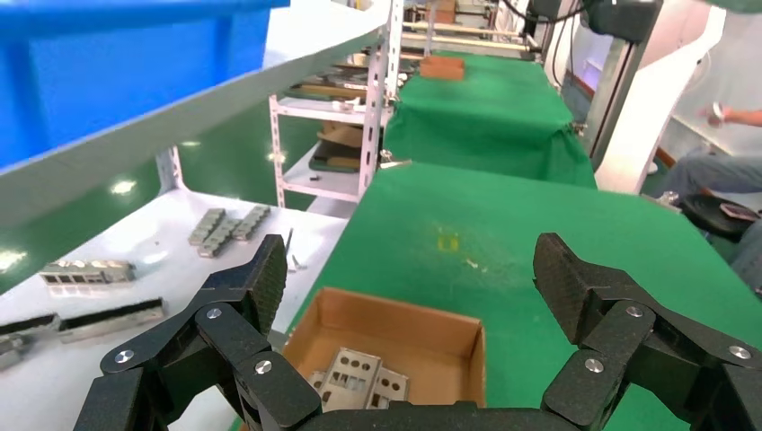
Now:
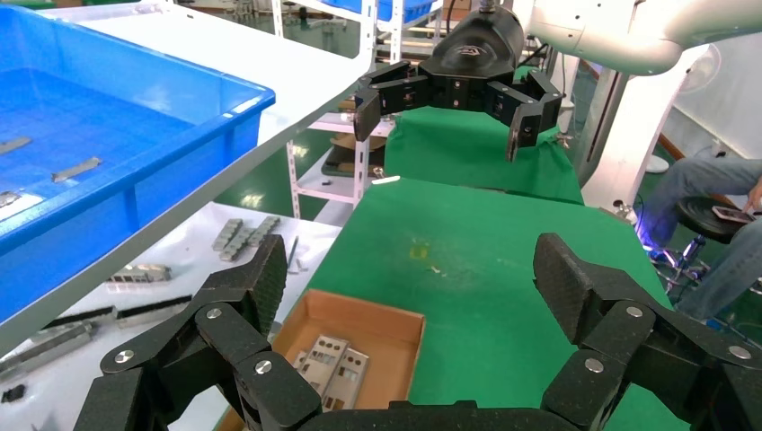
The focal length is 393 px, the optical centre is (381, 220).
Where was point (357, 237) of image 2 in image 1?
[370, 227]
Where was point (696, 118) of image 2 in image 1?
[685, 120]
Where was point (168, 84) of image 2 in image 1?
out of view
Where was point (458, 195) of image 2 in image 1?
[481, 180]
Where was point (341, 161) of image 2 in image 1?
[330, 155]
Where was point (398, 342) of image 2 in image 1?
[444, 356]
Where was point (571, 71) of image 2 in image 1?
[561, 76]
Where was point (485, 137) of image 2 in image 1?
[494, 126]
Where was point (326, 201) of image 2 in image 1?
[314, 198]
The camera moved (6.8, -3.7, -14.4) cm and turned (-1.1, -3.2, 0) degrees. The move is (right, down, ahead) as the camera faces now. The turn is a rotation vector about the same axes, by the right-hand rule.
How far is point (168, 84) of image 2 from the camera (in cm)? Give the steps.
Same point in image 1: out of view, so can't triangulate
Depth by eye ≈ 45.4 cm
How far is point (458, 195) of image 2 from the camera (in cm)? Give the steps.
Same point in image 1: (481, 180)
Lens distortion: small
Without the rotation = (481, 180) rotated by (1.1, 3.2, 0) degrees = (505, 172)
Disparity in x = 505 − 458 = 47 px
Pixels from centre = 505 − 381 = 124 px
Depth = (focal length × move right − pixels from centre × move ahead) ÷ disparity = (393 × 6.8 − 124 × (-14.4)) ÷ 47 = (2672.4 − (-1785.6)) ÷ 47 = 4458 ÷ 47 = 94.9 cm
